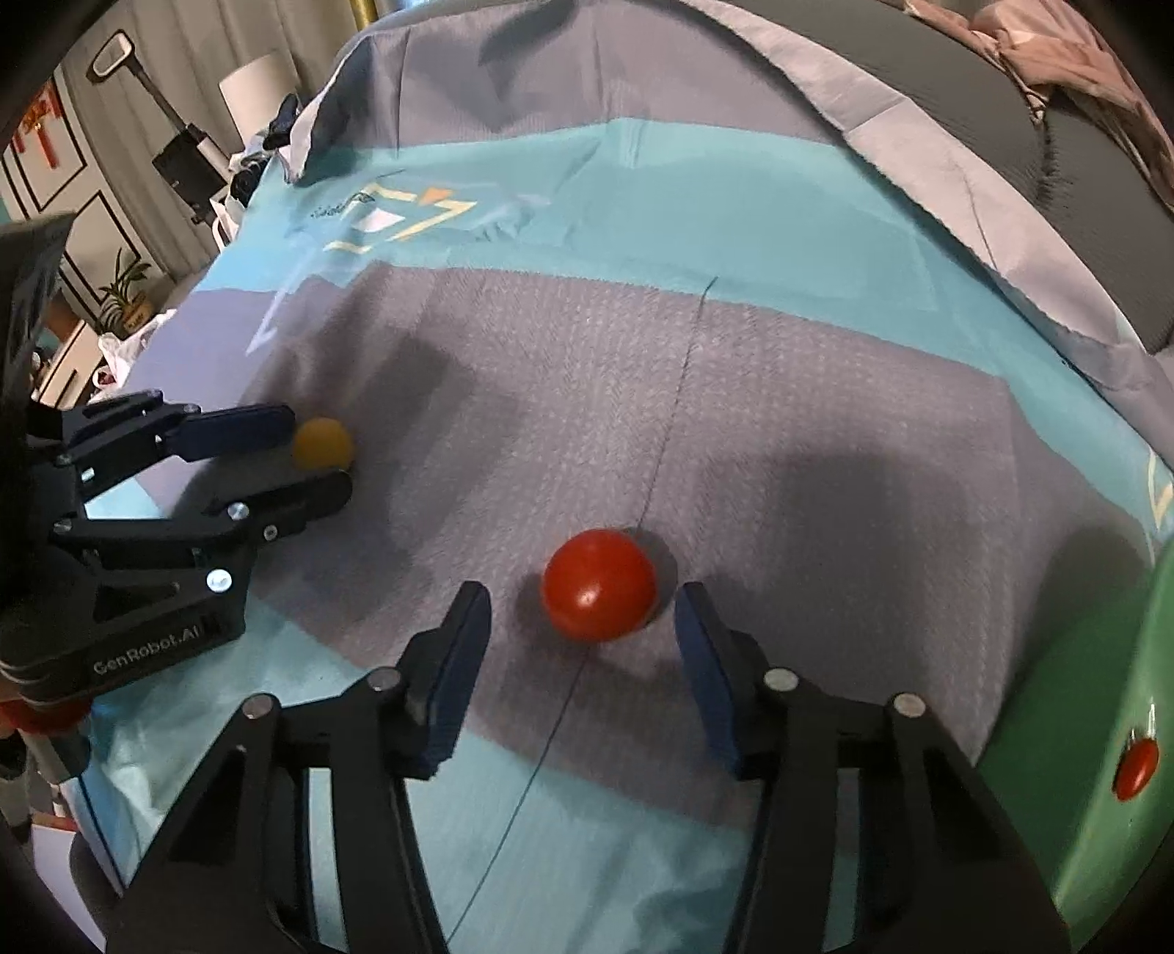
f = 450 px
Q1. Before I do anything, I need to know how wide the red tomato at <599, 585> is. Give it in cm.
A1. 3.1 centimeters wide.

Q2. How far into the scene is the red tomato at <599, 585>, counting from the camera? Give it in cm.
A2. Depth: 11.2 centimeters.

